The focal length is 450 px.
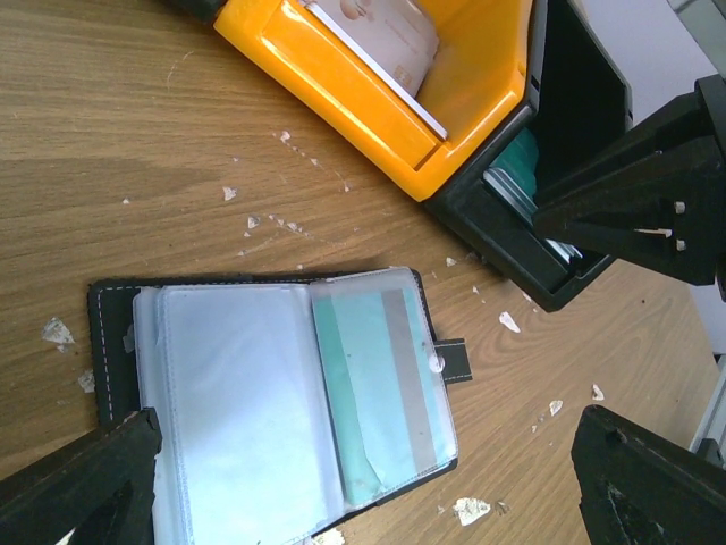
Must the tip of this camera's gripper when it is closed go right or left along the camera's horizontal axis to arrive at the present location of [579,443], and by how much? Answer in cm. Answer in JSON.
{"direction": "right", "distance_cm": 4.5}

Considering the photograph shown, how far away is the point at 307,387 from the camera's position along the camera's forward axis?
17.7 cm

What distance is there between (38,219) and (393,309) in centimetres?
14.1

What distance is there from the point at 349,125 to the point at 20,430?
166mm

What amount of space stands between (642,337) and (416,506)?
1.112 ft

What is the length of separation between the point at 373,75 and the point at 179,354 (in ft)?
0.46

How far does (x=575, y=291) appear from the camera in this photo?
0.869 ft

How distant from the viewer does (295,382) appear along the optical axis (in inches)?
6.82

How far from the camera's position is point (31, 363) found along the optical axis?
0.431ft

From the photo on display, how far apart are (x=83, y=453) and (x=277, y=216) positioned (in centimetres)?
13.8

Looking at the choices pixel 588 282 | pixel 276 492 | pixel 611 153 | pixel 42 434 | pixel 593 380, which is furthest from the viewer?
pixel 593 380

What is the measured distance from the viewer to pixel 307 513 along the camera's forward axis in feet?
0.54

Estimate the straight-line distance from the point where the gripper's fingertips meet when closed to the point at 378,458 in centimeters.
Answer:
10.2

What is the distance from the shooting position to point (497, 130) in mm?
210

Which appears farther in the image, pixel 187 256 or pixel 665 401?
pixel 665 401

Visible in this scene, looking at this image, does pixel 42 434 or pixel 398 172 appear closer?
pixel 42 434

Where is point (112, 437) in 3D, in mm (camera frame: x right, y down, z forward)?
(-45, 29, 79)

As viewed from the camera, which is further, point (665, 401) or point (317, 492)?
point (665, 401)

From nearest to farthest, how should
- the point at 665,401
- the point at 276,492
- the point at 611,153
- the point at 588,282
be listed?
the point at 276,492
the point at 611,153
the point at 588,282
the point at 665,401

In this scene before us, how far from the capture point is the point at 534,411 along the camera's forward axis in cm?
28.8

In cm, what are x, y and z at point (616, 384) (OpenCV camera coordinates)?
(21.5, 9.0, 37.2)

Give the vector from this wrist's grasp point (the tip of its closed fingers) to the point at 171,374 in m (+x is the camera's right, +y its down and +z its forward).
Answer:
(-0.062, -0.003, 0.048)

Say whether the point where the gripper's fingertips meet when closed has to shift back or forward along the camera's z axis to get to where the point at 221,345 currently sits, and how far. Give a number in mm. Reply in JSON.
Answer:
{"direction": "forward", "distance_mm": 61}

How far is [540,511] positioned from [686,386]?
0.33 m

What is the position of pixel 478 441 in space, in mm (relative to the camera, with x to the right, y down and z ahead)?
(65, 91, 247)

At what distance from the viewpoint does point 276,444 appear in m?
0.16

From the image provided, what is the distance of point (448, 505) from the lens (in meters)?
0.22
